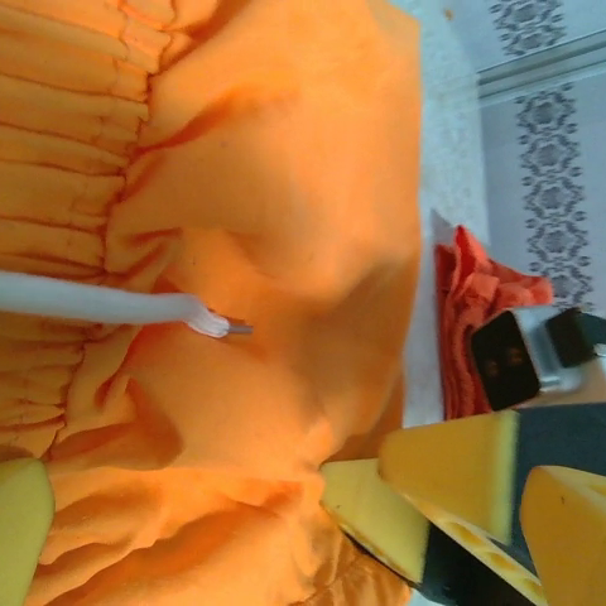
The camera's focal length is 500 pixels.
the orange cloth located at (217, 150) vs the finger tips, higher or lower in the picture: higher
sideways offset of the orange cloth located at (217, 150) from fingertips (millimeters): left 21
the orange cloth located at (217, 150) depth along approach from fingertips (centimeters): 9
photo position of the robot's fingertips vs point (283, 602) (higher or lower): higher
